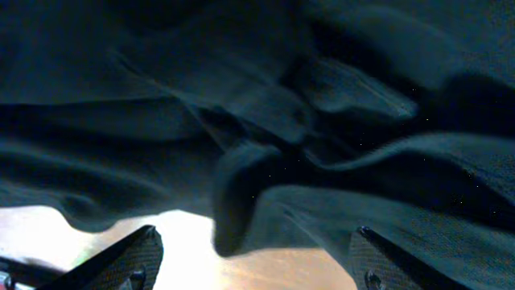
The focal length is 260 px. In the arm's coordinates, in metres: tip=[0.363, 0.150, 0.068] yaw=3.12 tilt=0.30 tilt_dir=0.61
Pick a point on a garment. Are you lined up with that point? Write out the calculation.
Garment: pixel (299, 119)
Spot straight below the gripper: (273, 177)
Gap right in the picture ≈ 0.007 m
Gap up in the picture ≈ 0.026 m
Picture right, in the arm's axes = (cos(yaw), sin(yaw)) = (cos(3.12), sin(3.12)) = (-1.000, 0.022)
Picture up, in the arm's axes = (-sin(yaw), cos(yaw)) = (-0.022, -1.000)
Move = gap right × picture right + gap up × picture up = 0.007 × (-1.000, 0.022) + 0.026 × (-0.022, -1.000) = (-0.008, -0.026) m
Goal = tip + move = (0.363, 0.150) + (-0.008, -0.026) = (0.355, 0.124) m
Length of the move = √((-0.008)² + (-0.026)²) = 0.027 m
Lined up (within 0.02 m)? 0.027 ≥ 0.02, so no
